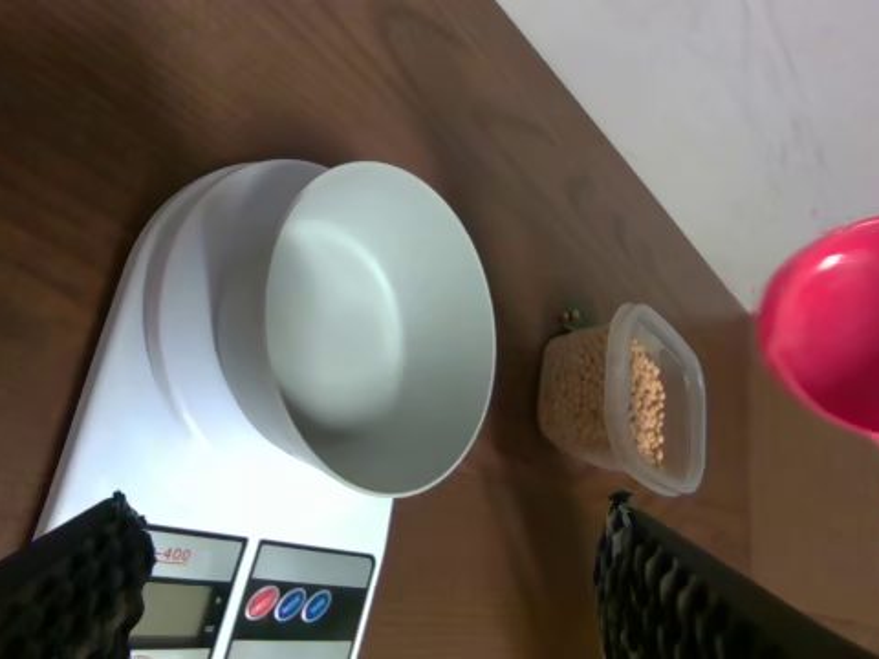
> Numbering them 1 and 2 from the right in this photo, which gets number 1, the scoop near <859, 310> or the red button near <260, 603>?
the scoop
> Would the red button near <260, 603> get closer to the centre if the camera's view shifted right?
no
> Gripper's trailing side when heading for the scoop near <859, 310>, camera view: right or left?
left
